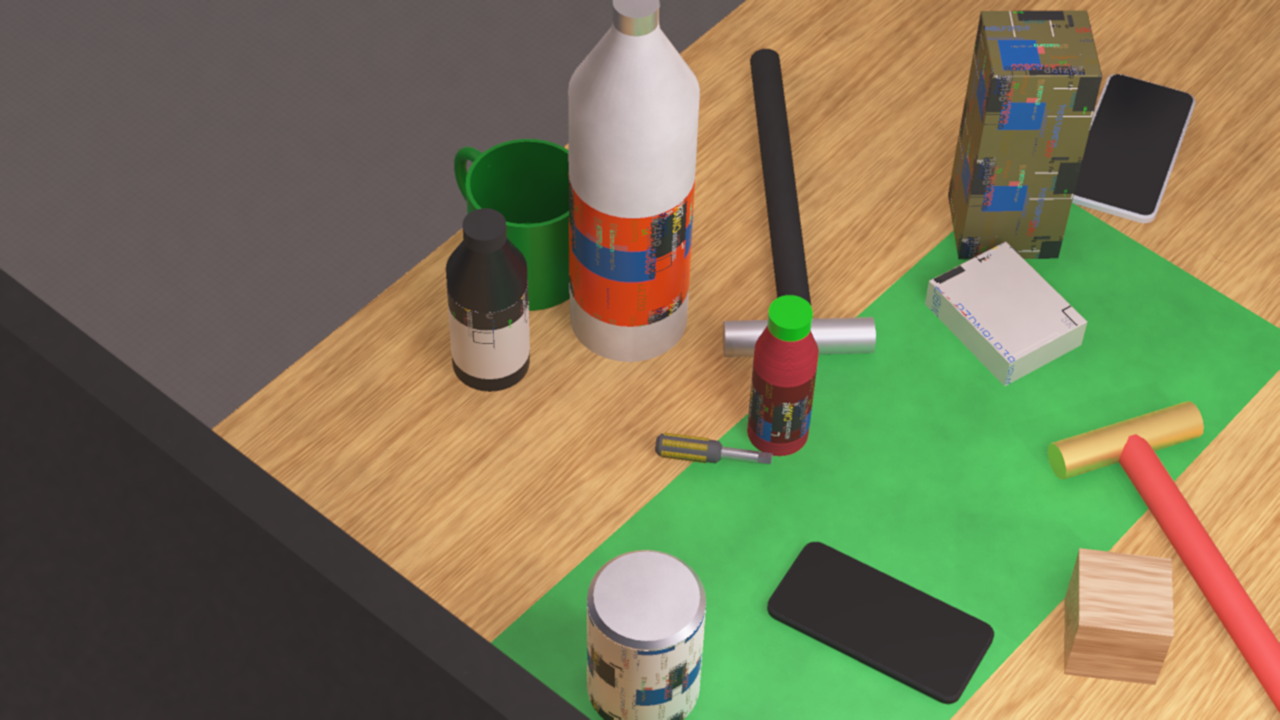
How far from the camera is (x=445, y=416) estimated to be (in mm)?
1631

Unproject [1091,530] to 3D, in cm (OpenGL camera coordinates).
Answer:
(31.5, -11.9, -157.8)

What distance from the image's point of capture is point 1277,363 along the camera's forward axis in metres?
1.677

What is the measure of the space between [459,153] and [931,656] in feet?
1.707

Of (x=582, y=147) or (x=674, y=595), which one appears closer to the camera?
(x=674, y=595)

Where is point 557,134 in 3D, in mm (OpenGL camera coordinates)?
(-99, 270, -2713)

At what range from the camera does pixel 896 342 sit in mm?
1683

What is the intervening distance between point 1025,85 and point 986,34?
5.0 centimetres

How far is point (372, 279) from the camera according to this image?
256.1 centimetres

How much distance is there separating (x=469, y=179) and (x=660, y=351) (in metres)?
0.188

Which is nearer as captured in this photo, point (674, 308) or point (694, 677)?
point (694, 677)

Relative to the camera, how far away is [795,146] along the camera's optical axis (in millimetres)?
1811

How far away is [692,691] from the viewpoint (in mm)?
1455

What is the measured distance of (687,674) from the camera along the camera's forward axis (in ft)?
4.688

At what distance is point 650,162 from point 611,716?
1.198 ft

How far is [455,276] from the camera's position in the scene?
157.0cm

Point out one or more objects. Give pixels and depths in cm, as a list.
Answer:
- cube [1118, 616]: 146.2 cm
- screwdriver [704, 450]: 159.6 cm

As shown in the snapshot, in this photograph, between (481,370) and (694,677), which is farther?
(481,370)
